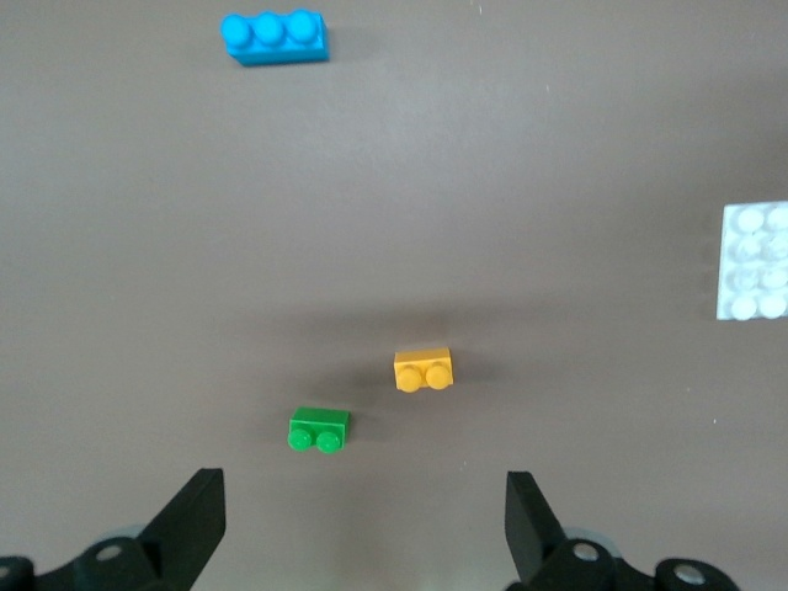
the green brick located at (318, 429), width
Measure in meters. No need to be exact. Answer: about 0.06 m
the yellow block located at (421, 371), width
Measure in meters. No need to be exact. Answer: about 0.04 m
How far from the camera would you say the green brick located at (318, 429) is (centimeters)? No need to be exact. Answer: about 52 cm
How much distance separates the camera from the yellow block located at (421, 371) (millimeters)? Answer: about 521 mm
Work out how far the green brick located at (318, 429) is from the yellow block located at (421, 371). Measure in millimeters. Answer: about 130 mm
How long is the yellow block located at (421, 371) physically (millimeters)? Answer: about 64 mm
